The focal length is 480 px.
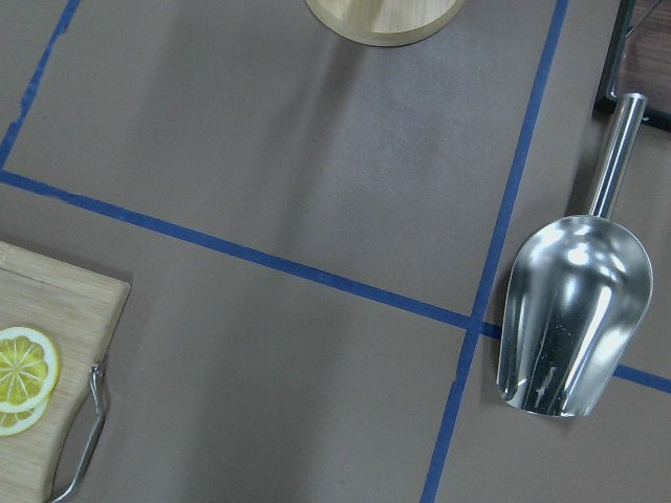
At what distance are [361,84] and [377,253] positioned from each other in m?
0.143

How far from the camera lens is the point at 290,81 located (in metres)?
0.403

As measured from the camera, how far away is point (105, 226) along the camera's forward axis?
1.251 feet

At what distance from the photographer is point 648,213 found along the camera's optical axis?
1.270 feet

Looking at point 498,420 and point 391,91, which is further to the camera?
point 391,91

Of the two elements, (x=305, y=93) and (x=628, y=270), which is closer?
(x=628, y=270)

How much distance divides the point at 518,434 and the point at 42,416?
343mm

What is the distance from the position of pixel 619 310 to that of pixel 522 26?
249mm

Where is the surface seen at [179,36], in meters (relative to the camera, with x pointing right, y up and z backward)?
(-0.133, 0.181, -0.409)

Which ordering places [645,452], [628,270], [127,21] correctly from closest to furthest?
[628,270]
[645,452]
[127,21]

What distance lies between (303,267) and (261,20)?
216 millimetres

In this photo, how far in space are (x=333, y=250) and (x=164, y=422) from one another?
18.0 centimetres

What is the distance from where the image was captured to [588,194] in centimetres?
35.6

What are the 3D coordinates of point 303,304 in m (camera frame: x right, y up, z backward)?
(-0.026, -0.042, -0.373)

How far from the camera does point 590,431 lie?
35.9 centimetres

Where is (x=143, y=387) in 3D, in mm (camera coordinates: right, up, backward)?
(-144, -102, -361)

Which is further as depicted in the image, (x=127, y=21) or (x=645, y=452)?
(x=127, y=21)

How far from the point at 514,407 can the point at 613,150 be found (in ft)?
0.651

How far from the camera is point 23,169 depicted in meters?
0.389

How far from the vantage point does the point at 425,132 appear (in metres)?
0.397

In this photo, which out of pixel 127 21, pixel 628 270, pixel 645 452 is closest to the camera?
pixel 628 270

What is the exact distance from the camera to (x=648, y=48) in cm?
40.2

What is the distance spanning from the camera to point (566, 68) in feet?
1.336
